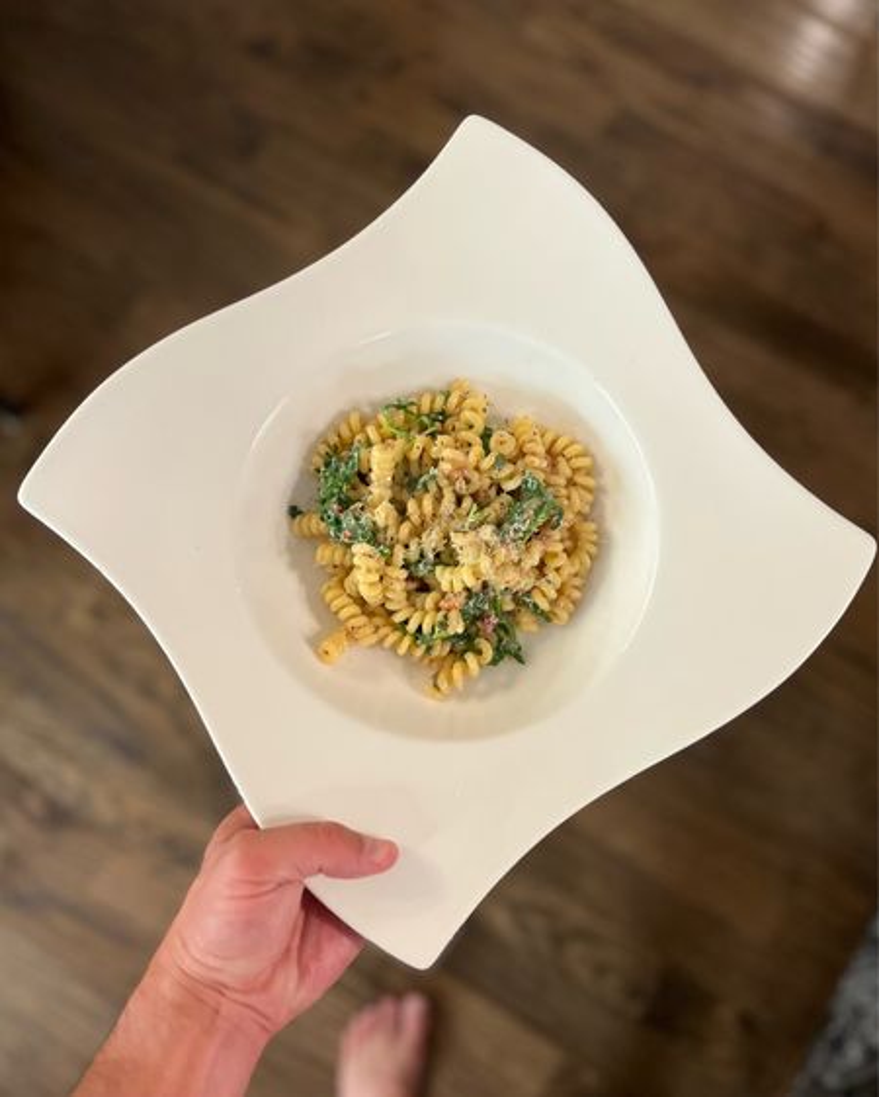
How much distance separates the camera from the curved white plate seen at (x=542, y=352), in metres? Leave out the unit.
0.60
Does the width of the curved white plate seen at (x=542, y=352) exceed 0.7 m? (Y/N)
N
